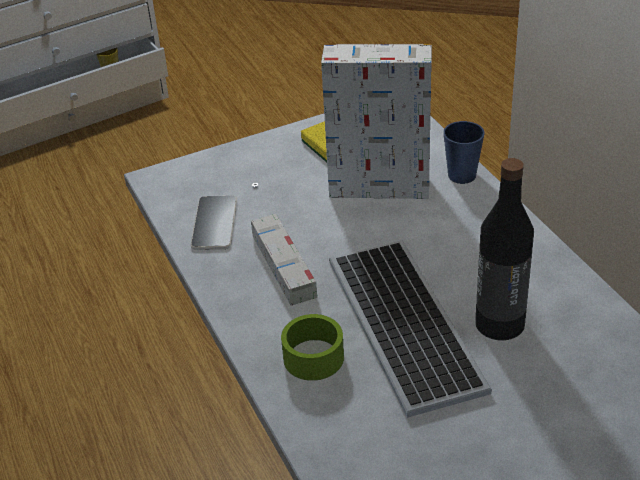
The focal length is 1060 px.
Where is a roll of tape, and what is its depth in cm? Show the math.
Pixel: (316, 361)
Opposite edges: (312, 314), (312, 380)
Span in pixels = 380 - 314 = 66 px
Physical span ≈ 10.3 cm
Distance from the camera = focal length × physical span / span in pixels = 1060 × 10.3 / 66 = 165.4 cm
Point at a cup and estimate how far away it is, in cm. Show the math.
Pixel: (463, 150)
Opposite edges: (464, 121), (464, 183)
Span in pixels = 183 - 121 = 62 px
Physical span ≈ 11.1 cm
Distance from the camera = focal length × physical span / span in pixels = 1060 × 11.1 / 62 = 189.8 cm
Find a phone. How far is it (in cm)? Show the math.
Pixel: (214, 223)
Opposite edges: (195, 220), (233, 225)
Span in pixels = √((233 - 195)² + (225 - 220)²) = 38 px
Physical span ≈ 6.9 cm
Distance from the camera = focal length × physical span / span in pixels = 1060 × 6.9 / 38 = 192.5 cm
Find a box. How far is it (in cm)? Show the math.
Pixel: (284, 259)
Opposite edges: (269, 266), (297, 251)
Span in pixels = √((297 - 269)² + (266 - 251)²) = 32 px
Physical span ≈ 5.2 cm
Distance from the camera = focal length × physical span / span in pixels = 1060 × 5.2 / 32 = 172.2 cm
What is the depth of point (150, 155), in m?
3.694
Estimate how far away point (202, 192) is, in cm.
193.6
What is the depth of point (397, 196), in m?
1.888
